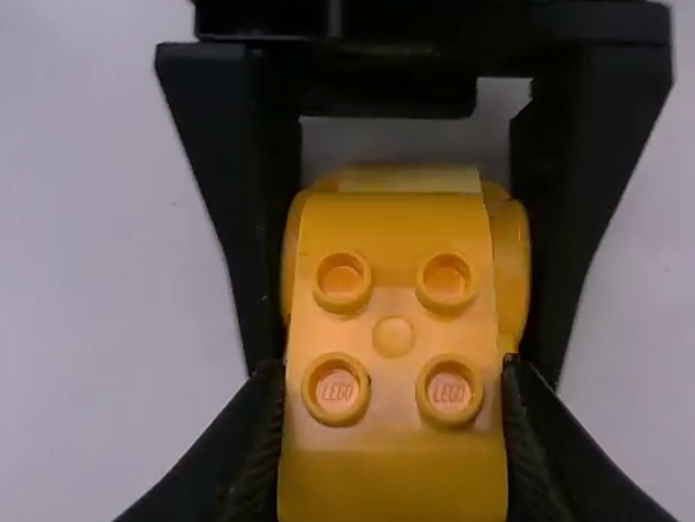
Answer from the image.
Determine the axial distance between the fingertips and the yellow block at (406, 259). About 0.8cm.
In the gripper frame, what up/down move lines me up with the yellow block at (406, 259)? 2.0cm up.
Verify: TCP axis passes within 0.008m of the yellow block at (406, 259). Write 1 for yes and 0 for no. 0
